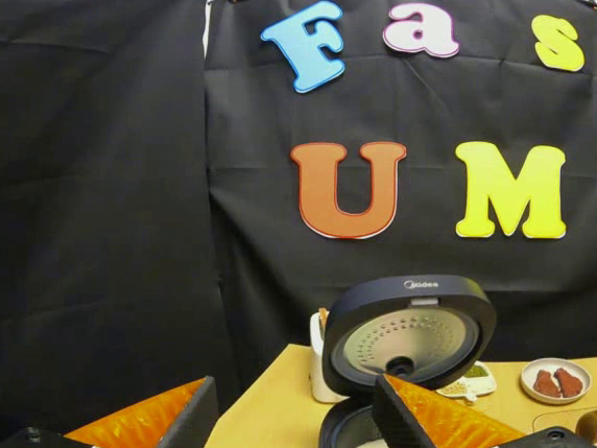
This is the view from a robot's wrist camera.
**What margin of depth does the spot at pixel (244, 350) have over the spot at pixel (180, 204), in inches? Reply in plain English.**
Seen from the camera, the spot at pixel (244, 350) lies further off than the spot at pixel (180, 204) by about 5.8 inches.

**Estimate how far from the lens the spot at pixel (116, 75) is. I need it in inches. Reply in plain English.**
Looking through the camera, the spot at pixel (116, 75) is about 26.6 inches away.

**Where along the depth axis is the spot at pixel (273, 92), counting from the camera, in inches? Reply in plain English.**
The distance from the camera to the spot at pixel (273, 92) comes out to 37.6 inches.

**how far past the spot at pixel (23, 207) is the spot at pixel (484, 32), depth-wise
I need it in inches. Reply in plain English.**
The extra depth of the spot at pixel (484, 32) over the spot at pixel (23, 207) is 8.6 inches.

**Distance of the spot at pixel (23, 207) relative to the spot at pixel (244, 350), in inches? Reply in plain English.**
A string stretched from the spot at pixel (244, 350) to the spot at pixel (23, 207) would measure 33.0 inches.

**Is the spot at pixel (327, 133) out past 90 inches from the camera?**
no

